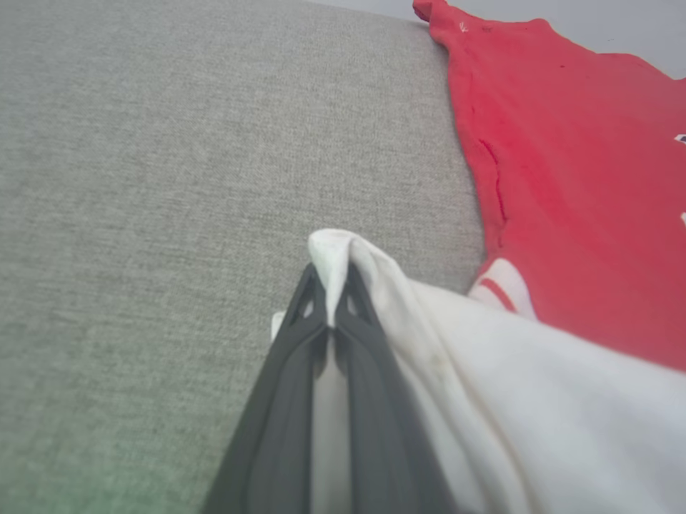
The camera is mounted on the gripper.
Question: From where the camera sits, does pixel x=71, y=67 lie nearer than pixel x=1, y=292? True or false?
Answer: False

Question: Distance between pixel x=1, y=292 and pixel x=71, y=67 please
Give it in centimeters. Digits only.
Answer: 11.3

Question: Find the distance between pixel x=192, y=463 and pixel x=391, y=378. Give it in centimeters. Digits only.
Answer: 4.9

Question: Along the viewing direction, how far away is pixel x=96, y=428? Give it in centimeters. Digits only.
Answer: 7.8

